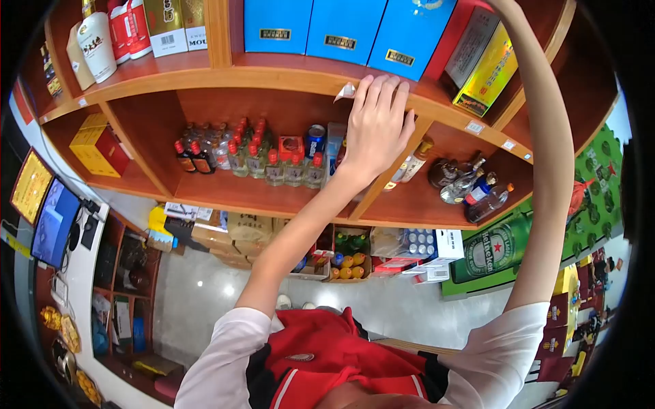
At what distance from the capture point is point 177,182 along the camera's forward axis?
0.649m

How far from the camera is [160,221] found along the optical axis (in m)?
1.222

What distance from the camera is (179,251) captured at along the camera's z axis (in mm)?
1403

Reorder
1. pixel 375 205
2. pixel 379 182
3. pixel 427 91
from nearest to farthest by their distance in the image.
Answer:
pixel 427 91, pixel 379 182, pixel 375 205

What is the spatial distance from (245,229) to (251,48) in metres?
0.736

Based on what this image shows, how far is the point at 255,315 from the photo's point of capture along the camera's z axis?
0.258m

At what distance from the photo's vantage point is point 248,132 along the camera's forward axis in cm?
68.1

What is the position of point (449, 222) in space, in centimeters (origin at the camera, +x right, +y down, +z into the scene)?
(56.9, 12.8, 76.2)

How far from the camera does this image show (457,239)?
1.119 m

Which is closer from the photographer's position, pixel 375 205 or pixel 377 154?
pixel 377 154

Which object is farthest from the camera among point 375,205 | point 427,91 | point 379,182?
point 375,205

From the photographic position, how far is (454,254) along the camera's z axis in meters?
1.073

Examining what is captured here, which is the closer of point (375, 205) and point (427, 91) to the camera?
point (427, 91)

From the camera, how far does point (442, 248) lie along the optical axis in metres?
1.074

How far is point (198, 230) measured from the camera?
885 millimetres

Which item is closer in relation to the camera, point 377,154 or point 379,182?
point 377,154

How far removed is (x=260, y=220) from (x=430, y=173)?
776 mm

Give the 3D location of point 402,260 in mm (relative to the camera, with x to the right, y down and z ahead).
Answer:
(525, 423, 1172)

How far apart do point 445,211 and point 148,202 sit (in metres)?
2.860

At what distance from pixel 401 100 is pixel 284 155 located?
46.6 centimetres

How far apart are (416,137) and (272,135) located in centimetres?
50.6

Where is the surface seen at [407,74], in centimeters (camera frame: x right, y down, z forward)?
(15.3, -20.0, 29.1)

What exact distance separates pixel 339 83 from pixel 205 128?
571mm
